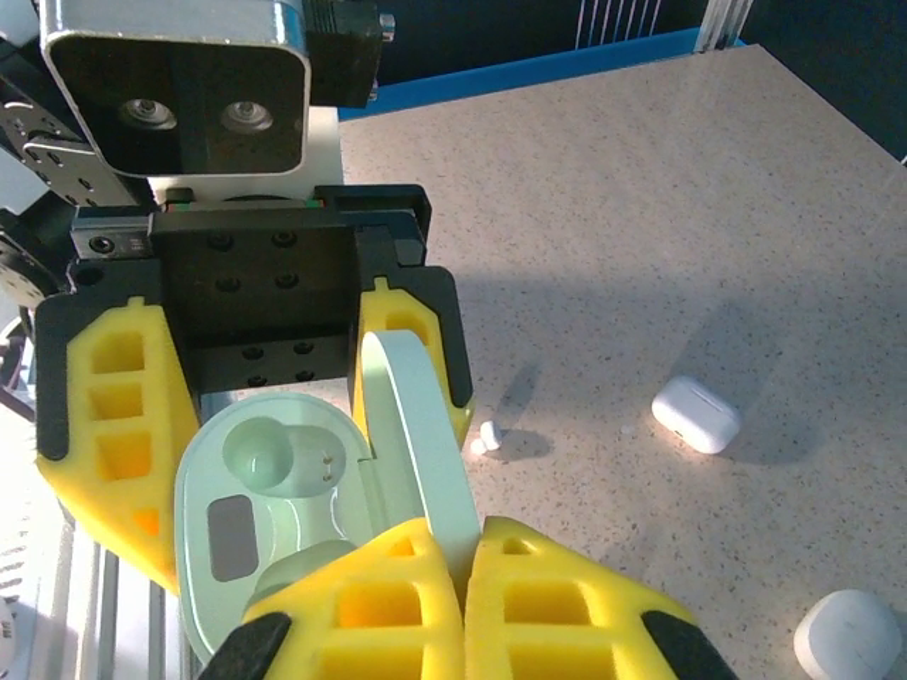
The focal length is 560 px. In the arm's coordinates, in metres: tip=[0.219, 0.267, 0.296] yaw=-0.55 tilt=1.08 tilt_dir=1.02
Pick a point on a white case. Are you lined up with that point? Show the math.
White case: pixel (696, 412)
Where the gripper would land if lowered straight down: (463, 551)
Offset right in the picture ≈ 0.170 m
Offset up in the picture ≈ 0.168 m
Picture right, in the arm's axes = (cos(yaw), sin(yaw)) = (cos(-0.55), sin(-0.55)) = (0.853, -0.523)
Picture up, in the arm's axes = (-sin(yaw), cos(yaw)) = (0.523, 0.853)
Move = offset right × picture right + offset up × picture up = 0.170 × (0.853, -0.523) + 0.168 × (0.523, 0.853) = (0.233, 0.054) m
Target = tip + move = (0.219, 0.267) + (0.233, 0.054) = (0.452, 0.321) m
Length of the move = √(0.233² + 0.054²) = 0.239 m
Lined up (within 0.02 m)? 0.239 ≥ 0.02, so no
